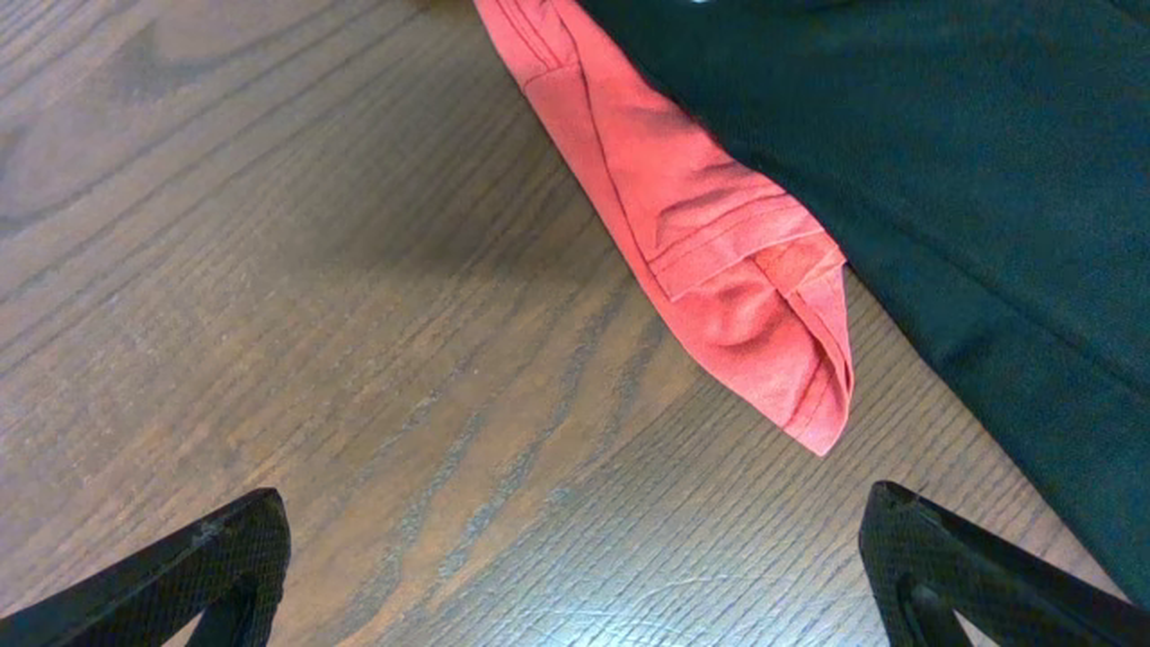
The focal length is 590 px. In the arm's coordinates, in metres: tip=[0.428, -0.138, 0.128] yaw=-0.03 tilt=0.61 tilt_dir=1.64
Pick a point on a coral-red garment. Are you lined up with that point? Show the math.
Coral-red garment: at (732, 257)
Going straight down, the gripper lands at: (595, 470)
Error right in the image ≈ 0.051 m
Error up in the image ≈ 0.078 m
Image right, in the arm's axes = (cos(yaw), sin(yaw)) = (cos(-0.03), sin(-0.03)) = (1.000, -0.030)
Image up, in the arm's axes = (-sin(yaw), cos(yaw)) = (0.030, 1.000)
Move = error right × image right + error up × image up = 0.051 × (1.000, -0.030) + 0.078 × (0.030, 1.000) = (0.053, 0.076) m
Target = tip + move = (0.428, -0.138) + (0.053, 0.076) = (0.481, -0.062) m
Distance to move = √(0.053² + 0.076²) = 0.093 m
Lined up (within 0.02 m)? 0.093 ≥ 0.02, so no
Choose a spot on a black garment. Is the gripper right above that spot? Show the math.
Black garment: at (944, 117)
Going straight down, the gripper lands at: (595, 470)
Error right in the image ≈ 0.137 m
Error up in the image ≈ 0.136 m
Image right, in the arm's axes = (cos(yaw), sin(yaw)) = (cos(-0.03), sin(-0.03)) = (1.000, -0.030)
Image up, in the arm's axes = (-sin(yaw), cos(yaw)) = (0.030, 1.000)
Move = error right × image right + error up × image up = 0.137 × (1.000, -0.030) + 0.136 × (0.030, 1.000) = (0.141, 0.132) m
Target = tip + move = (0.428, -0.138) + (0.141, 0.132) = (0.569, -0.006) m
Distance to move = √(0.141² + 0.132²) = 0.193 m
Lined up (within 0.02 m)? 0.193 ≥ 0.02, so no
